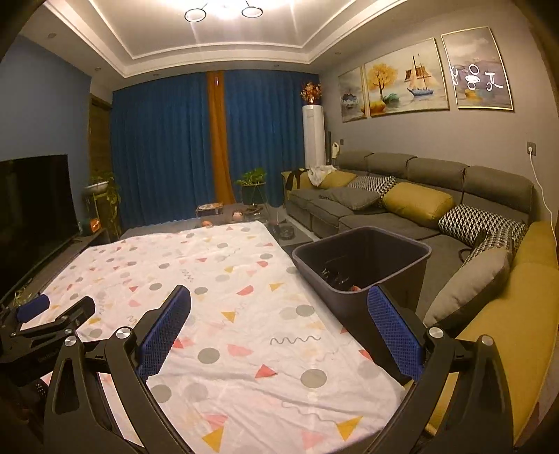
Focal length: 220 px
What is the depth separation between the point at [115, 247] and the point at [408, 233], the farther of the two?
0.6 m
Report the depth value at the point at [321, 382].
0.2 m
Q: distance between the point at [321, 382] and the point at [115, 247]?
0.8 m
what depth is the point at [351, 202] at
1.8 m
